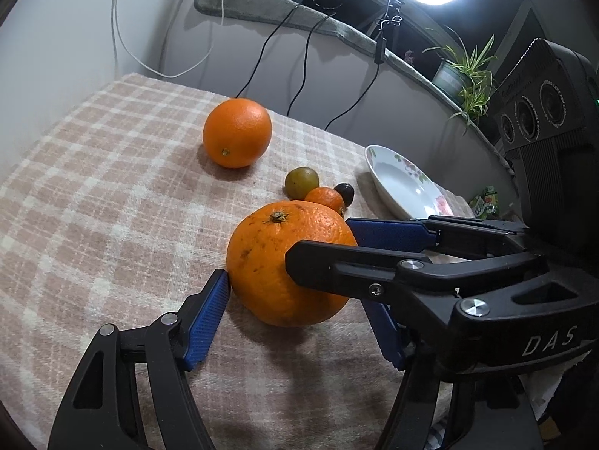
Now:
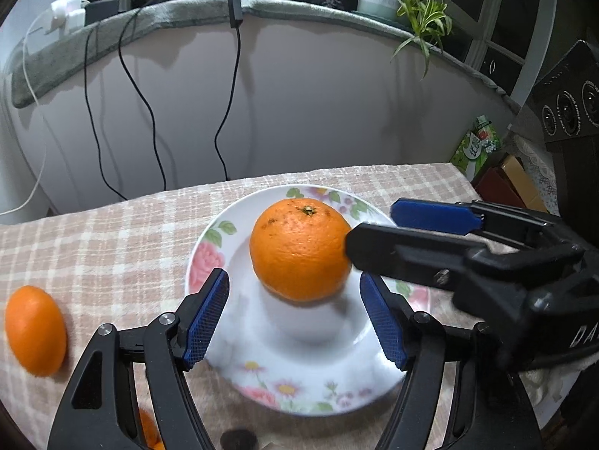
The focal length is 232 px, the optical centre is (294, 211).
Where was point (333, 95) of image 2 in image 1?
[402, 130]
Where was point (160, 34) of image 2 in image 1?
[333, 39]
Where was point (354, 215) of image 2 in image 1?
[420, 180]
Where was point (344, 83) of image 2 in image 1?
[412, 125]
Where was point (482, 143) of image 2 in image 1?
[486, 205]
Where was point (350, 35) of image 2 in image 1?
[427, 97]
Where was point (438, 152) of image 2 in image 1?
hidden
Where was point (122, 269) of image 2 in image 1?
[303, 146]
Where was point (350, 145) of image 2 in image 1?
hidden
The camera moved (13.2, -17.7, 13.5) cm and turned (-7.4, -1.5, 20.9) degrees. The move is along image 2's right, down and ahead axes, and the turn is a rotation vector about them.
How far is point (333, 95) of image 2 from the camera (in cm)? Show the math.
Same point in image 1: (402, 130)
Lens distortion: too large to triangulate
Estimated depth ≈ 39.6 cm
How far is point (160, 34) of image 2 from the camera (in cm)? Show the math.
Same point in image 1: (333, 39)
Lens distortion: too large to triangulate
Estimated depth ≈ 21.2 cm
